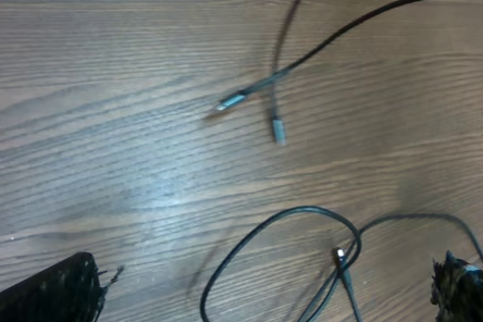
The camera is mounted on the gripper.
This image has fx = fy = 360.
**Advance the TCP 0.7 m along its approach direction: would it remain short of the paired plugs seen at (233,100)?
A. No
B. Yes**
A

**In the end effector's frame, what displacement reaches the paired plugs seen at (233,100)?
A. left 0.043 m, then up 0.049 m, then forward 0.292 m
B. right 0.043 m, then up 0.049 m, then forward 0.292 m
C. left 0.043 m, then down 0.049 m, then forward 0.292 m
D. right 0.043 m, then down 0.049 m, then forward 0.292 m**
C

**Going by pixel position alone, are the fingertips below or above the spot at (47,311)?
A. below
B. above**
B

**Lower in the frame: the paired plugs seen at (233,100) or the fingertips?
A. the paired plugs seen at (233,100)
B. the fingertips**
B

